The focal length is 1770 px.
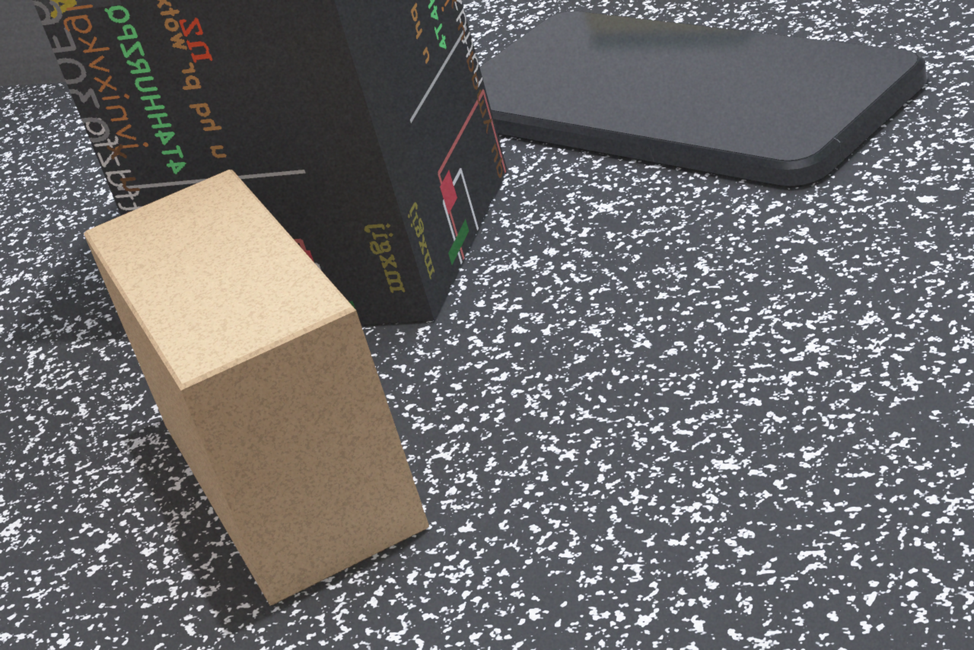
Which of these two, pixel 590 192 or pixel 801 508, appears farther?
pixel 590 192

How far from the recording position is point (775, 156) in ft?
1.548

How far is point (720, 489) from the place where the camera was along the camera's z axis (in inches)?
14.79

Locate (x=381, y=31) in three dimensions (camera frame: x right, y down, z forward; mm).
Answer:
(-26, -73, 437)

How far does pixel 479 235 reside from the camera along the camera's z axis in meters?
0.492

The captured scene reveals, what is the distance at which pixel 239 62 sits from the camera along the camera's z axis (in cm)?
42.8

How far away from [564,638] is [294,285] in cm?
9.2

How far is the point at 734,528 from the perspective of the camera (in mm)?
364

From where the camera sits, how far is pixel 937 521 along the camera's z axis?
1.152 feet

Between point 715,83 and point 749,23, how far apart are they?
0.057 metres

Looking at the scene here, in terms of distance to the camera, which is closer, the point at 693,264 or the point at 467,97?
the point at 693,264

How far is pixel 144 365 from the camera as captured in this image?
0.420m

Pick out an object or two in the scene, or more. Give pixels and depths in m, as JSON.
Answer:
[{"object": "phone", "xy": [698, 94], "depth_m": 0.513}]

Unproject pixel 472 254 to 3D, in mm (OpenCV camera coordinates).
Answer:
(-4, -19, 485)

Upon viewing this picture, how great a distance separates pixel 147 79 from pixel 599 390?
0.447 feet

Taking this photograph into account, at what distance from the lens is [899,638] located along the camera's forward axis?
327 mm

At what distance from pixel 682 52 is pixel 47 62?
0.850ft

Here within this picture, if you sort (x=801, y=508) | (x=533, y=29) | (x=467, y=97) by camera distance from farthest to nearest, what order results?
(x=533, y=29)
(x=467, y=97)
(x=801, y=508)
